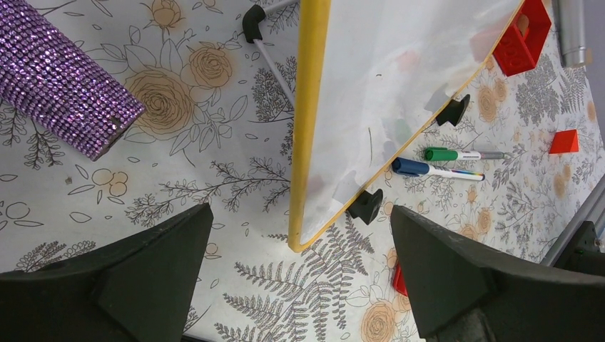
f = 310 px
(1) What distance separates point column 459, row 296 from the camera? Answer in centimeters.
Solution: 8.4 centimeters
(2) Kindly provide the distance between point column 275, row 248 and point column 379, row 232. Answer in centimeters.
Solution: 9.8 centimeters
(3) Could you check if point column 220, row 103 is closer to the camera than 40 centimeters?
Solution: yes
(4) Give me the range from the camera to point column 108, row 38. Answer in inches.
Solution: 6.6 inches
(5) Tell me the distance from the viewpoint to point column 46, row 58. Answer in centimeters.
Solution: 12.3 centimeters
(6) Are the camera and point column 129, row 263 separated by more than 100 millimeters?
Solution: no
